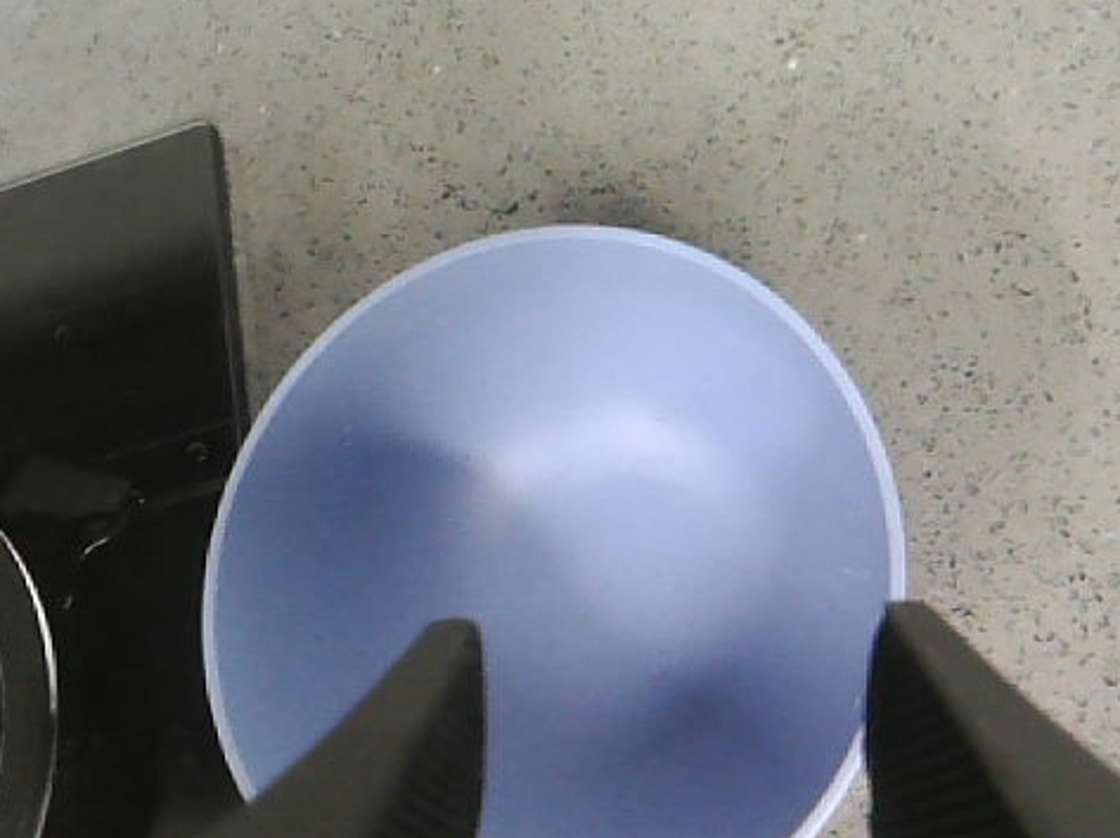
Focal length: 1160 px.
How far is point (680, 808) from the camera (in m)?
0.26
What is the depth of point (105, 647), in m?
0.33
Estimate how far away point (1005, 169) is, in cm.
32.0
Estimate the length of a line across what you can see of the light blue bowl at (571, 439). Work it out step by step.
Physical size ≈ 15.2 cm
Opposite edges: (292, 369), (834, 806)
Size in pixels = √((834 − 292)² + (806 − 369)²) = 696 px
